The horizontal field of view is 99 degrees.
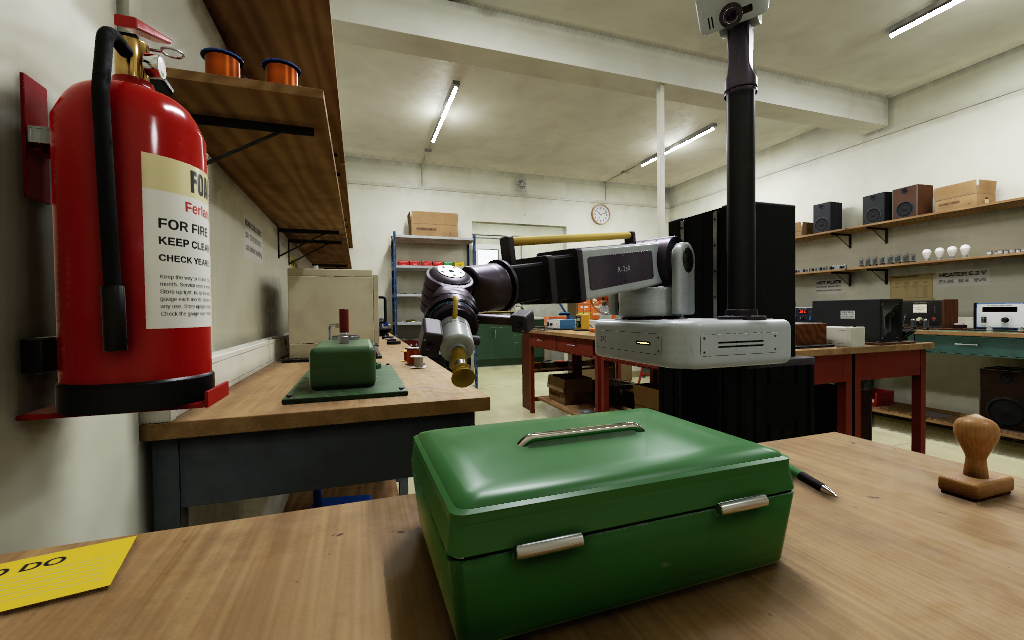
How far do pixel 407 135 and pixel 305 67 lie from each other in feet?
11.687

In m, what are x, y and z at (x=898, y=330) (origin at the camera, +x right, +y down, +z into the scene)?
(1.885, 0.051, 2.132)

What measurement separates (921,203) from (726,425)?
4.136 metres

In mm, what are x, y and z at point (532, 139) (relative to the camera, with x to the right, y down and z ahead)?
(229, -2014, 4880)

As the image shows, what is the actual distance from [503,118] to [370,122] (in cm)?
133.8

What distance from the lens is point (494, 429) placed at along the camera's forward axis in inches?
14.67

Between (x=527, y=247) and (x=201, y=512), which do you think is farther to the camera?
(x=527, y=247)

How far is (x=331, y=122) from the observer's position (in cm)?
180.3

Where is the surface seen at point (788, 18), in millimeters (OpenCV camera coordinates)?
(1831, -1997, 2897)

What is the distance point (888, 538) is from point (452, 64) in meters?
3.798

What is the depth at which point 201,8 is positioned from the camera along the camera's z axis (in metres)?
1.088

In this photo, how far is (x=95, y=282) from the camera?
47.6 cm

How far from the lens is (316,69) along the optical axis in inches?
55.55

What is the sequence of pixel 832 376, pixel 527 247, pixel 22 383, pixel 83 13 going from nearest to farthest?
1. pixel 22 383
2. pixel 83 13
3. pixel 832 376
4. pixel 527 247

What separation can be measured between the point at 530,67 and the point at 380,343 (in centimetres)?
211.2

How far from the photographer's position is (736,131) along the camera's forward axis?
870mm

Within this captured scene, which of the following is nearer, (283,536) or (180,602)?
(180,602)

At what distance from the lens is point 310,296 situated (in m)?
1.697

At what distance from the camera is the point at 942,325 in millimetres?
3366

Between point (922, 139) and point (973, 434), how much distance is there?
16.074ft

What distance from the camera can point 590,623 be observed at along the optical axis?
255 mm

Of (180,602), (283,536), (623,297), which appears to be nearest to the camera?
(180,602)

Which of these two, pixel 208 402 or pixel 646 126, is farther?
pixel 646 126
